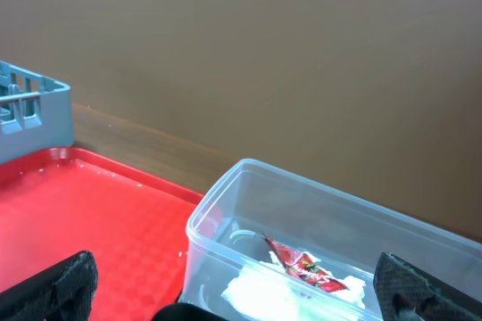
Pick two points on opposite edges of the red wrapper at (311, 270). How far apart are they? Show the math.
Real size: about 8.6 cm
Opposite edges: (275, 254), (345, 285)
Size in pixels = sqrt((345 - 275)^2 + (285 - 254)^2) = 77 px
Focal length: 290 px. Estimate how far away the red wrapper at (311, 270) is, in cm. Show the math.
Depth = focal length * real size / size in pixels = 290 * 8.6 / 77 = 32.4 cm
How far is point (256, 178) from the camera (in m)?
0.380
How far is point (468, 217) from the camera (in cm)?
56.7
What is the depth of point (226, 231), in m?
0.385
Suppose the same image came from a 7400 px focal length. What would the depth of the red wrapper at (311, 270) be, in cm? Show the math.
Depth = focal length * real size / size in pixels = 7400 * 8.6 / 77 = 826.5 cm
